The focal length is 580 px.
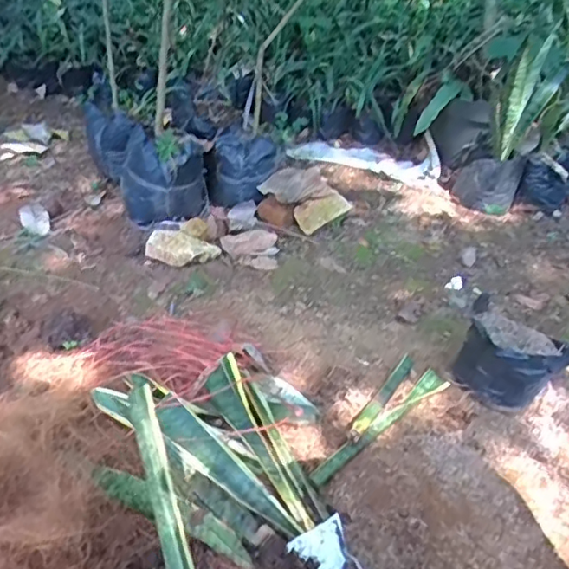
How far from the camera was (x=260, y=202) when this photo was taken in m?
1.286

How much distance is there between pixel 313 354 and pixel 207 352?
0.176 meters

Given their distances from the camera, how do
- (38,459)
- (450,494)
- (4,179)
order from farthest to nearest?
(4,179), (450,494), (38,459)

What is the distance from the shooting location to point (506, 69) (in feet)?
3.894

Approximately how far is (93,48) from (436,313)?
4.400 ft

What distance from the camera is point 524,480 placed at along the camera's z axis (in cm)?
80.8

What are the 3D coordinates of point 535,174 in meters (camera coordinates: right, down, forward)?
(0.585, -0.256, 1.353)

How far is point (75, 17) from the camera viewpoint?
6.612 feet

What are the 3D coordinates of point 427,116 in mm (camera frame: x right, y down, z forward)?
(369, -434, 1502)

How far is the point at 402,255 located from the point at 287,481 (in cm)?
64.5

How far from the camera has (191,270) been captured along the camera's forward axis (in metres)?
1.151

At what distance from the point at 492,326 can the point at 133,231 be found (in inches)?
30.72

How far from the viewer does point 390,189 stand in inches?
60.24

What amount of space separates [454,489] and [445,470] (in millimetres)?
31

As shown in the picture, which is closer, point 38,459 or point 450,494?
point 38,459

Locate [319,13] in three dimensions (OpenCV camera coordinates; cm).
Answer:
(11.2, -87.2, 187.2)

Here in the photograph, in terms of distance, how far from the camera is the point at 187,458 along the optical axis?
0.758 metres

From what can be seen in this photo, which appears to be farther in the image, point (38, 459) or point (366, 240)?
point (366, 240)

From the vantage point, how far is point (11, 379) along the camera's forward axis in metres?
0.934

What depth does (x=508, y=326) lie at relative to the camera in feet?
2.991

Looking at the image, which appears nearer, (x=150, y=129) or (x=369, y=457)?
(x=369, y=457)

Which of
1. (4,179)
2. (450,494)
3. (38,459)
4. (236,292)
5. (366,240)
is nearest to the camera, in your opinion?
(38,459)

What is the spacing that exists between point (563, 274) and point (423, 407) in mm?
524
